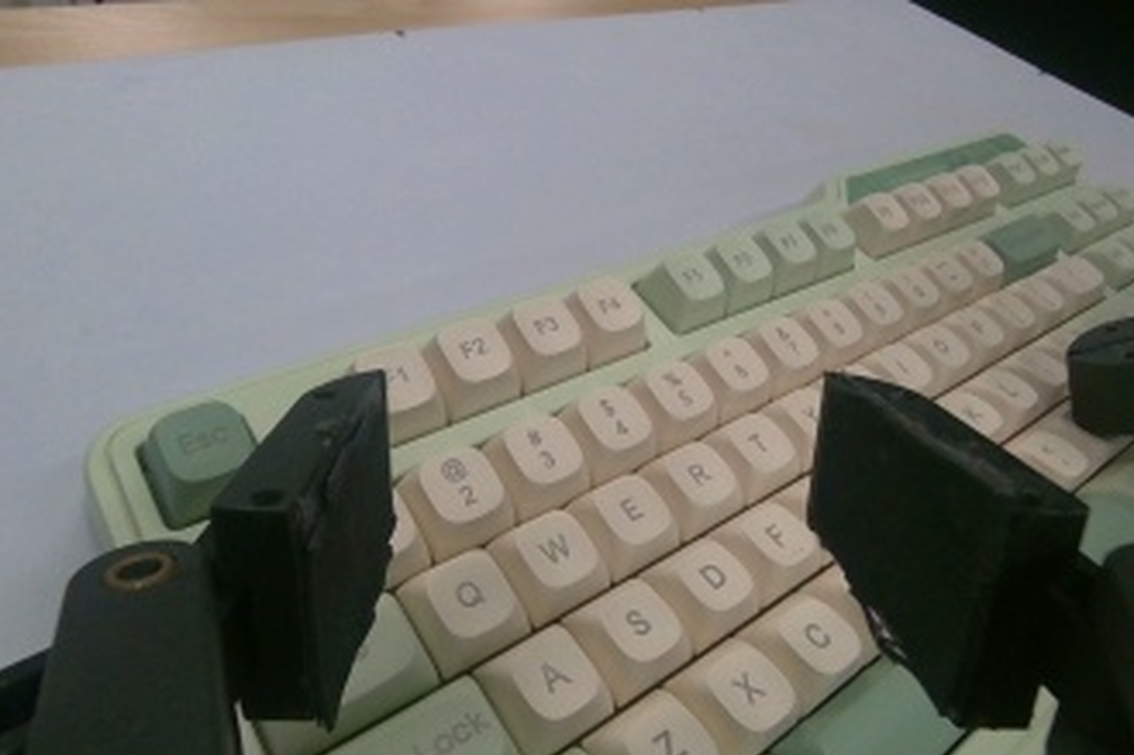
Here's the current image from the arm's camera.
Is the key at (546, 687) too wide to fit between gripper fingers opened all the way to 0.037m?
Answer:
No.
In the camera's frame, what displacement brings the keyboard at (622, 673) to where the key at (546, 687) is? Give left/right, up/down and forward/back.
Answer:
Left: 0.013m, down: 0.000m and back: 0.006m.
